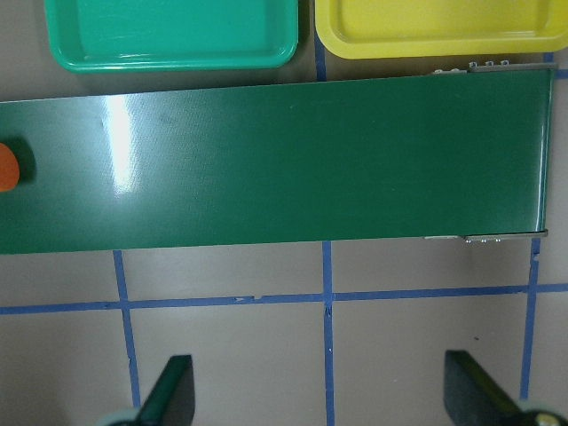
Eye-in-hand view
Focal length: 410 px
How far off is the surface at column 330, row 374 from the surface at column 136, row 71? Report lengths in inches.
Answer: roughly 16.3 inches
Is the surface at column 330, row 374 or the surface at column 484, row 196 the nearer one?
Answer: the surface at column 484, row 196
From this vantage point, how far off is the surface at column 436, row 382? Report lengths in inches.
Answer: roughly 20.0 inches
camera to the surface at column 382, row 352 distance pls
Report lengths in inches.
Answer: roughly 19.7 inches
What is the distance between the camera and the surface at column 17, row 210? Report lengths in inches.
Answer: roughly 15.9 inches
